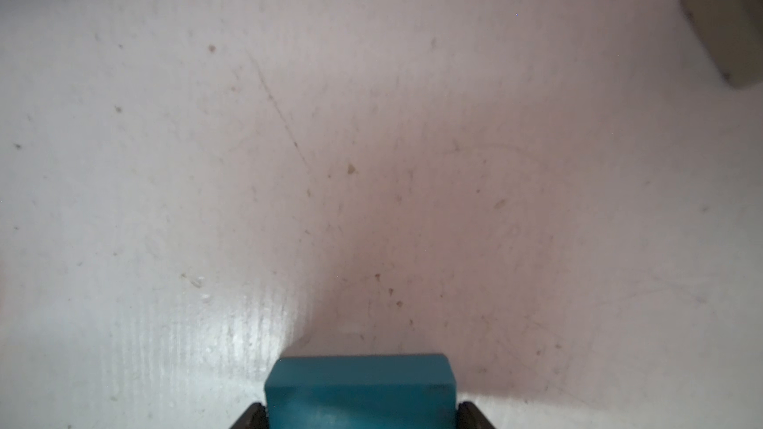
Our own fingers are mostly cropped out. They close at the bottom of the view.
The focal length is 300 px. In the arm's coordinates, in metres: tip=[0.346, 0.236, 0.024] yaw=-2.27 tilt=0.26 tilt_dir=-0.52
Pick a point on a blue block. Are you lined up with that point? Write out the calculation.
Blue block: pixel (354, 410)
Where the gripper would land: (368, 418)
Offset right in the image ≈ -0.005 m
Offset up in the image ≈ 0.005 m
Image right, in the arm's axes = (cos(yaw), sin(yaw)) = (cos(-2.27), sin(-2.27)) = (-0.644, -0.765)
Image up, in the arm's axes = (-sin(yaw), cos(yaw)) = (0.765, -0.644)
Move = offset right * image right + offset up * image up = -0.005 * (-0.644, -0.765) + 0.005 * (0.765, -0.644) = (0.007, 0.001) m
Target = tip + move = (0.346, 0.236) + (0.007, 0.001) = (0.353, 0.237) m
Distance to move = sqrt(0.007^2 + 0.001^2) = 0.007 m
Lined up (within 0.02 m)? 0.007 < 0.02, so yes
